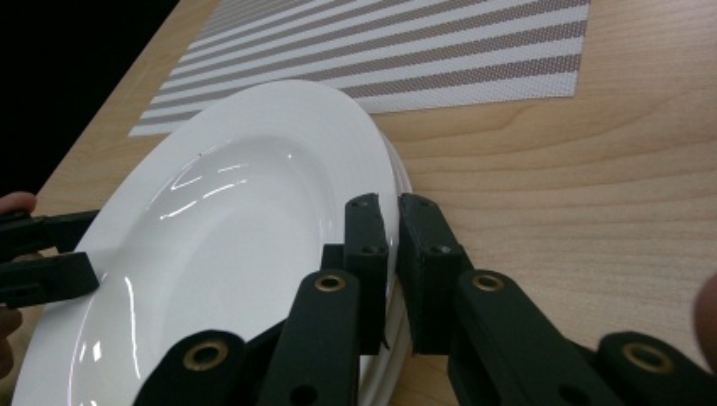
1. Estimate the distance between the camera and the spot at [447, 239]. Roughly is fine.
81 millimeters.
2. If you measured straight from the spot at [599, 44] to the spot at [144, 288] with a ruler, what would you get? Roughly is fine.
267 millimeters.
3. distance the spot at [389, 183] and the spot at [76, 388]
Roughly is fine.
178 millimeters.
